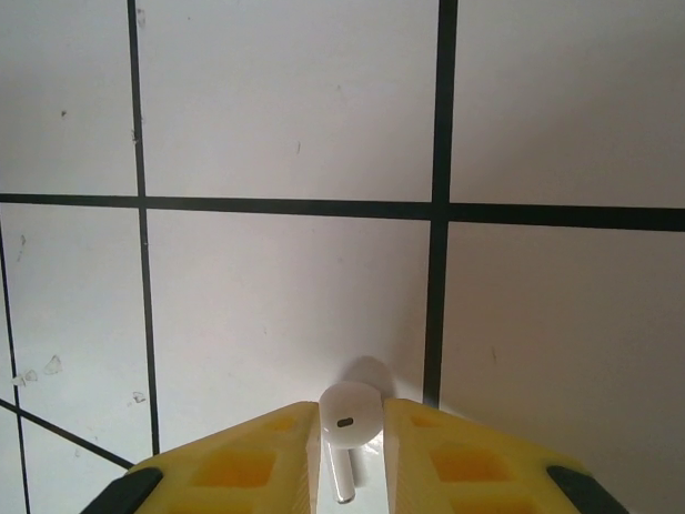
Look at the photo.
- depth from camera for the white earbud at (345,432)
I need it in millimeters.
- The camera is 104 millimeters from the white earbud at (345,432).
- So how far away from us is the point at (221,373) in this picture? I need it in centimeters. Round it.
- Somewhere near 13 centimeters.
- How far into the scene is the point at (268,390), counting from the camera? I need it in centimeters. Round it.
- I'd say 13 centimeters.
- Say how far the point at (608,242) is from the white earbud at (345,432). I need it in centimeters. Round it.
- About 7 centimeters apart.
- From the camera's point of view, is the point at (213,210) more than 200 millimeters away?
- No
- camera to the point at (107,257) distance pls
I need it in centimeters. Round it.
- That's 16 centimeters.
